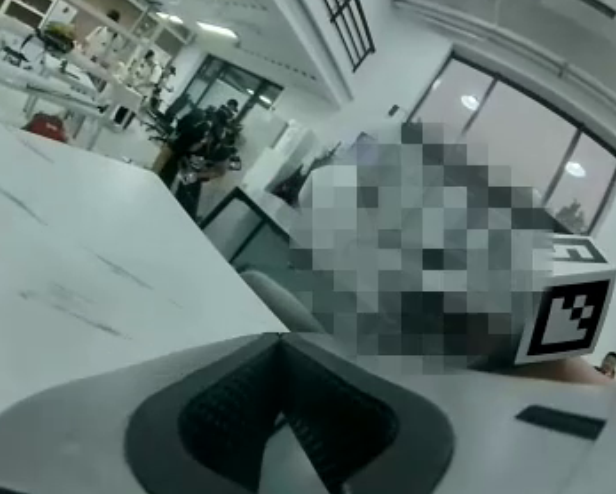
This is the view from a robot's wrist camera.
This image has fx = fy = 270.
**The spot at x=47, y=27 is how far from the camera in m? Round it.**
1.0 m.

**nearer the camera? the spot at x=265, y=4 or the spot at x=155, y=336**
The spot at x=155, y=336.

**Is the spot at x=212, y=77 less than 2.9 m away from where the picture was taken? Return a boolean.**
False

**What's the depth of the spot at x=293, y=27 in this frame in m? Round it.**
2.5 m.

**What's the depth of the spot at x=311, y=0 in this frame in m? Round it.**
2.4 m.

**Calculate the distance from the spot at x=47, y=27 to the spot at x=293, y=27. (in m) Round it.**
2.6 m.

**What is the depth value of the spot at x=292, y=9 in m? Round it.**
2.3 m.

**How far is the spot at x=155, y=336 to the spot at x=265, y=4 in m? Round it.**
3.7 m.

